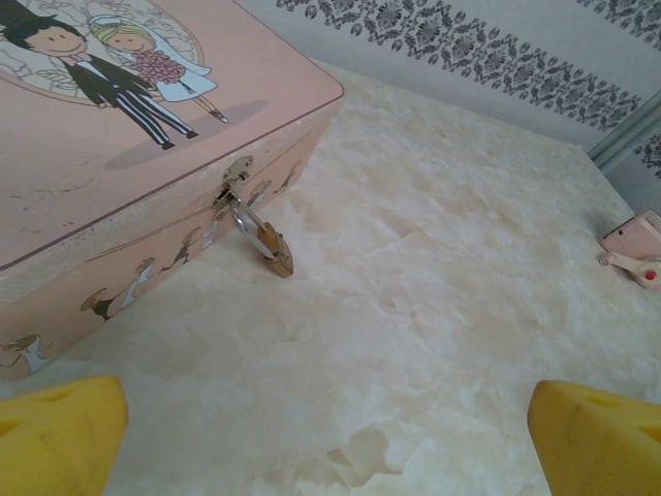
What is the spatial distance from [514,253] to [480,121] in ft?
0.856

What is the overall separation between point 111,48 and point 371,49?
0.374 m

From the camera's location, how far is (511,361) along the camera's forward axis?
31.7 centimetres

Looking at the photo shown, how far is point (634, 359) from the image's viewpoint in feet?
1.285

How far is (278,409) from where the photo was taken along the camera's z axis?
218mm

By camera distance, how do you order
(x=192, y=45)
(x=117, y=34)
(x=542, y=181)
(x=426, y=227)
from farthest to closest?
(x=542, y=181) > (x=426, y=227) > (x=192, y=45) > (x=117, y=34)

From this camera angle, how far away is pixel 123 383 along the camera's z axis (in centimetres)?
19.4

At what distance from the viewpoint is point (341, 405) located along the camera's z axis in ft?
0.771

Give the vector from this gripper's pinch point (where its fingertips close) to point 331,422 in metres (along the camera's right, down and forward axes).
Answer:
(0.003, 0.061, 0.133)

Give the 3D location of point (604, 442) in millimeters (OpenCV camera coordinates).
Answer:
(49, 34, 70)

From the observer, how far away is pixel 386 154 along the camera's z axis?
42.1 cm

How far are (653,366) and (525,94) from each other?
0.413 m

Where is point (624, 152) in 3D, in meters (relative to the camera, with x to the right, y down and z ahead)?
(0.537, -0.176, 0.717)

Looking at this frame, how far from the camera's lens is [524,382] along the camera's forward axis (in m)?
0.309

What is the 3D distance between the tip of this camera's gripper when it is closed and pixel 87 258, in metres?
0.110

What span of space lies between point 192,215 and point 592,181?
66.7cm

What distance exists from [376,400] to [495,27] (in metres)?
0.501

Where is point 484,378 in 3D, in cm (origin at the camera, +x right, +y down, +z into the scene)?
(11.7, 9.3, 29.4)

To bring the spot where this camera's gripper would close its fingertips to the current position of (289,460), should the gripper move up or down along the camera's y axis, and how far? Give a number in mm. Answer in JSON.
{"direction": "down", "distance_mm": 72}

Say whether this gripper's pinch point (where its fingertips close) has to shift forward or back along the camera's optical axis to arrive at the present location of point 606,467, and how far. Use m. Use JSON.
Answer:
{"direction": "back", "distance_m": 0.024}

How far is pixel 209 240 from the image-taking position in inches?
9.85

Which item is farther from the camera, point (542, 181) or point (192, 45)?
point (542, 181)

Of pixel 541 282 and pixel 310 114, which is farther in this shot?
pixel 541 282

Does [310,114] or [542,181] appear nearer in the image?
[310,114]

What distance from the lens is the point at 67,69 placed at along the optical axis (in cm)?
18.1

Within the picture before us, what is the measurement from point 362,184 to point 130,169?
23.8cm

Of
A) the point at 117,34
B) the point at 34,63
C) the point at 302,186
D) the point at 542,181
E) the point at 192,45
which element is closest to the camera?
the point at 34,63
